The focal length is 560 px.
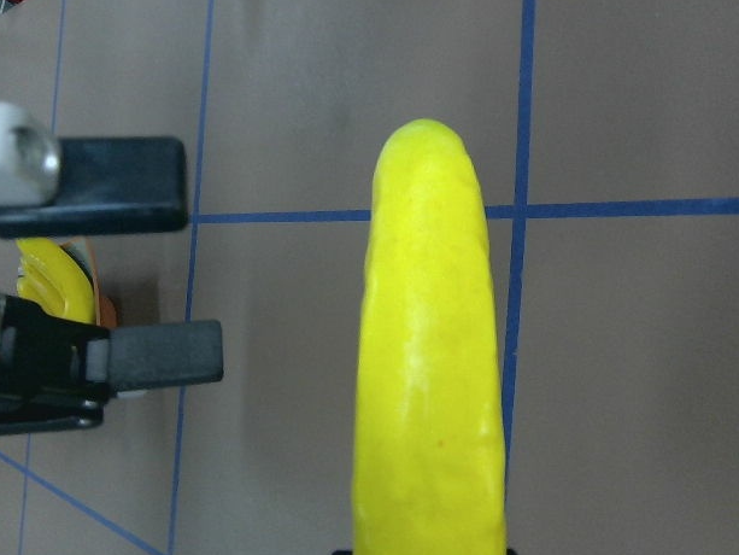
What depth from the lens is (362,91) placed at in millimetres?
537

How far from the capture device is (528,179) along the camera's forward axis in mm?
423

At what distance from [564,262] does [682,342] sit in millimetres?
93

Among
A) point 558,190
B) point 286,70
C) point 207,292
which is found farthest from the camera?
point 207,292

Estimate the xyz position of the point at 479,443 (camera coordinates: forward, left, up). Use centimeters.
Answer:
(12.6, -2.5, -3.8)

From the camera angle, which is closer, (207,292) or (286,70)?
(286,70)

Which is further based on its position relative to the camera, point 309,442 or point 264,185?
point 264,185

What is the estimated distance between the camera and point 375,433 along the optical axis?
0.131 m

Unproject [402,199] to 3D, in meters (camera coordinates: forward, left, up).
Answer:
(0.150, -0.009, 0.021)

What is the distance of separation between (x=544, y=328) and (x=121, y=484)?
25.29 inches

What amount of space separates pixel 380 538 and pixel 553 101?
37.2 centimetres

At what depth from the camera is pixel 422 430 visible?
0.414ft

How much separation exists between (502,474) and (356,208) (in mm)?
421

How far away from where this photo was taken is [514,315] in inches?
16.66

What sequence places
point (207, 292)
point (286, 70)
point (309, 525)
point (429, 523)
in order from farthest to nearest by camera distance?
1. point (207, 292)
2. point (286, 70)
3. point (309, 525)
4. point (429, 523)

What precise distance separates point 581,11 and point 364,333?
0.373 metres

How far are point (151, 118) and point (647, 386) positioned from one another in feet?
2.337

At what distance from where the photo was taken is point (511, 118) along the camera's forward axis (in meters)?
0.436

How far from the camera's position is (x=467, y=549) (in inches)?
4.82

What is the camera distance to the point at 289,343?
1.892 feet

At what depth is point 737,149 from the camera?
339 millimetres

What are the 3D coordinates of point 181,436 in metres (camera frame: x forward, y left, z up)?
(0.687, 0.231, -0.195)

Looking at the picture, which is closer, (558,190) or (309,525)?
(558,190)
